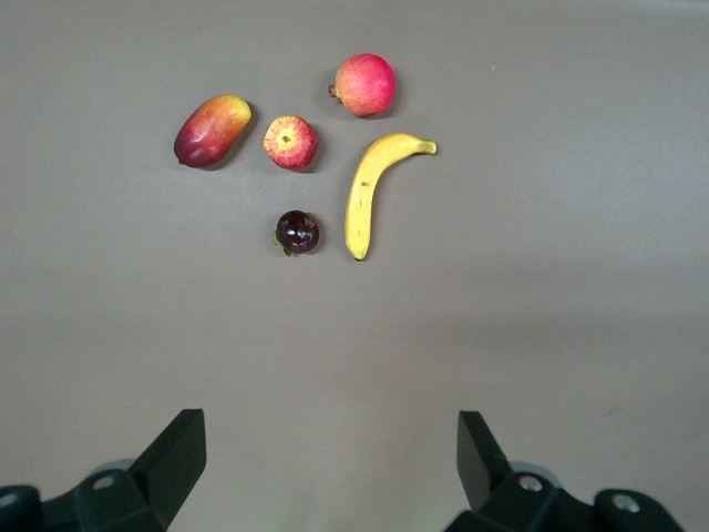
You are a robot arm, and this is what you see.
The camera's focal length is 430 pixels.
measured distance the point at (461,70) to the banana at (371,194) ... 21.3 cm
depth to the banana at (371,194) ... 58.6 cm
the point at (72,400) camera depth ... 69.0 cm
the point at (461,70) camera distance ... 59.0 cm
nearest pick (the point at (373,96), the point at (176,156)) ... the point at (373,96)
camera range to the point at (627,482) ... 64.9 cm
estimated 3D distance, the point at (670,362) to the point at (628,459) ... 16.0 cm
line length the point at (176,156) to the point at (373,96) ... 30.3 cm
